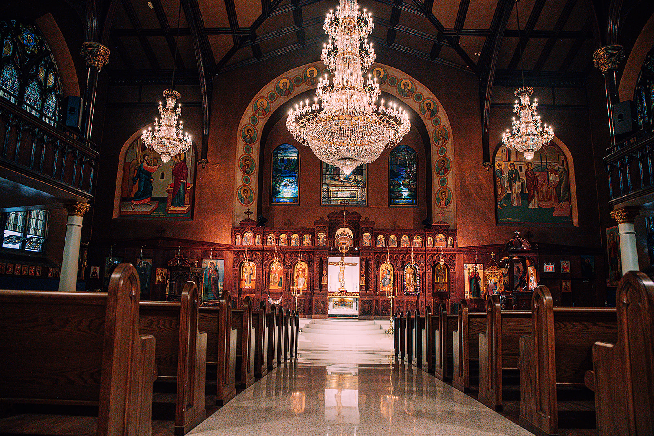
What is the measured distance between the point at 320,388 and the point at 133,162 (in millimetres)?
13717

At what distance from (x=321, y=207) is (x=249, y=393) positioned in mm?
12798

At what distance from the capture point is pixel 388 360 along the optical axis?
847 centimetres

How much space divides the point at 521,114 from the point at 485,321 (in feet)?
25.6

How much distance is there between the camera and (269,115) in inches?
669

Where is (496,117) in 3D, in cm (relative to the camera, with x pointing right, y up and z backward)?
(647, 384, -1606)

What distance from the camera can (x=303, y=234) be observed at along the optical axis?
52.0 ft

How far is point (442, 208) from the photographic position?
53.3ft

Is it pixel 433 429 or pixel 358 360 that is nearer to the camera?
pixel 433 429

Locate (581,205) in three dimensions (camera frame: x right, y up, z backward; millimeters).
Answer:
(9323, 464, -15422)

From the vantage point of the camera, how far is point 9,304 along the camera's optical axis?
8.32ft

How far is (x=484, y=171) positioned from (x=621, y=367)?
14.0 meters

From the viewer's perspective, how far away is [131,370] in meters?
2.55

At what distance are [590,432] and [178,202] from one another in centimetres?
1470

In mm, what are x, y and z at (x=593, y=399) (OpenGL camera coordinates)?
(2896, -1971, -4570)

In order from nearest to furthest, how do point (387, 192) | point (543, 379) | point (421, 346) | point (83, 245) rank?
point (543, 379), point (421, 346), point (83, 245), point (387, 192)

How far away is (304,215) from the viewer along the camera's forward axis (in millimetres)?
17531

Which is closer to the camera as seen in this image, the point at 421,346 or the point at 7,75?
the point at 421,346

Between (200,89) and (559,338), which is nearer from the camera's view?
(559,338)

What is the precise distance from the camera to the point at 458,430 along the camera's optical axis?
3.71m

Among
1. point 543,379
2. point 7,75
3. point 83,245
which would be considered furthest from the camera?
point 83,245

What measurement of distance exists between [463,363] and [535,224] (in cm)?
1168

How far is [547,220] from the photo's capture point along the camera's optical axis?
15.5m
